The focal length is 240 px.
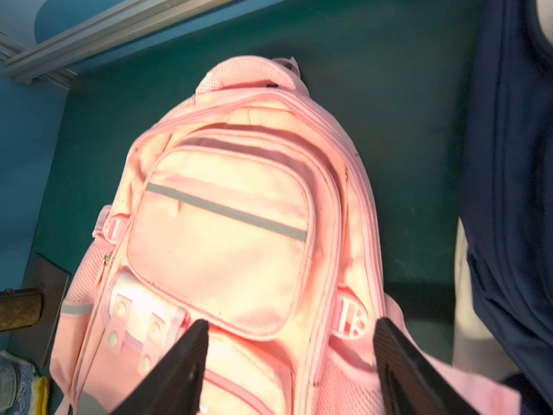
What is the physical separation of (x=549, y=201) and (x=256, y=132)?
0.698 ft

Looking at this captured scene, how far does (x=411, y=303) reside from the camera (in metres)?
0.208

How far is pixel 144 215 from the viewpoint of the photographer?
0.947ft

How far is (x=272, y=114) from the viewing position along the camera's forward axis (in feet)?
0.750

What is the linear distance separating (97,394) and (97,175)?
33.2 cm

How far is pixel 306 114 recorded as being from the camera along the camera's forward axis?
200 mm

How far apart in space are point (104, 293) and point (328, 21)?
1.356 ft

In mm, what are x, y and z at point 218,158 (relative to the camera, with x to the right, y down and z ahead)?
(-57, -45, 245)

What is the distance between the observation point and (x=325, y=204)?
0.665 feet

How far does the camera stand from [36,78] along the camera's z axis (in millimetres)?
534

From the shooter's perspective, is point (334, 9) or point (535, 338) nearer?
point (535, 338)

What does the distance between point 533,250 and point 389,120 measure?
0.496ft

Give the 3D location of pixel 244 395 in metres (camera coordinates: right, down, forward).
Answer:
(-0.027, 0.147, 0.206)

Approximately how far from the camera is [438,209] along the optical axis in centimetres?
21.1

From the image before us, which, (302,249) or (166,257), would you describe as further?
(166,257)

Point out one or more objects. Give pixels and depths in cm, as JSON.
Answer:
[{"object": "navy backpack", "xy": [548, 181], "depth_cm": 14.3}]

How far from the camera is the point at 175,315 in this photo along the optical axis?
0.251 meters

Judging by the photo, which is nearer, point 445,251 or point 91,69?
point 445,251
